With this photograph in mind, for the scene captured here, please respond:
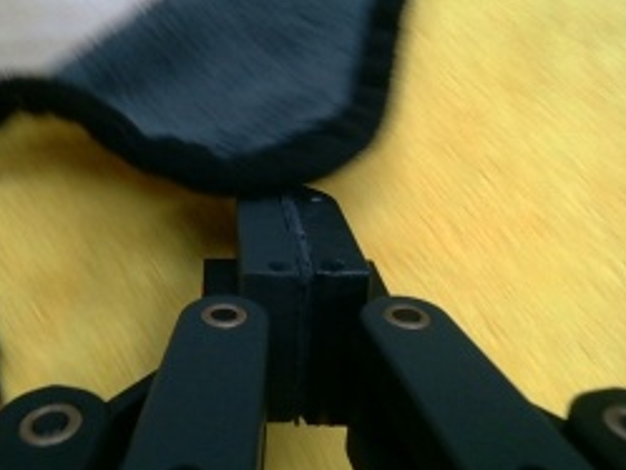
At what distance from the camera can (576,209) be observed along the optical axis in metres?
0.15

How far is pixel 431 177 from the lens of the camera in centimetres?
13.7

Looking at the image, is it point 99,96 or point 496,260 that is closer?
point 99,96

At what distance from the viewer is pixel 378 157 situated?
13.4cm

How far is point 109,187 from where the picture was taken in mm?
100

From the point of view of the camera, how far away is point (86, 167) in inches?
3.93

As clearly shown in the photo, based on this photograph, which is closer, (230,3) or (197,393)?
(197,393)

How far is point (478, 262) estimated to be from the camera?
0.430 feet

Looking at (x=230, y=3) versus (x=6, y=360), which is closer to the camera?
(x=6, y=360)

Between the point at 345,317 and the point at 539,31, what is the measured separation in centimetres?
13.4

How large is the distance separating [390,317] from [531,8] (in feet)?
0.47

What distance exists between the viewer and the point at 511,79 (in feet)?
0.53

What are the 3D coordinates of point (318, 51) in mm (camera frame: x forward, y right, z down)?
(134, 1, -45)

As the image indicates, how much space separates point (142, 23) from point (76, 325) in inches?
2.73

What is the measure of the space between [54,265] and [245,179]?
42 mm

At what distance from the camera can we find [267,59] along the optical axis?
128mm

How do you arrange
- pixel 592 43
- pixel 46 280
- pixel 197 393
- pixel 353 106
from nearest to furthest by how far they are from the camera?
pixel 197 393 → pixel 46 280 → pixel 353 106 → pixel 592 43

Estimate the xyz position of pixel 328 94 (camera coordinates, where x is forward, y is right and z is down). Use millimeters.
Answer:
(125, 3, -32)

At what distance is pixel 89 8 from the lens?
131 mm

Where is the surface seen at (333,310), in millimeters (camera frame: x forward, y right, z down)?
(80, 2, 11)

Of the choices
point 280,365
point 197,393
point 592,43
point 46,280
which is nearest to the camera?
point 197,393
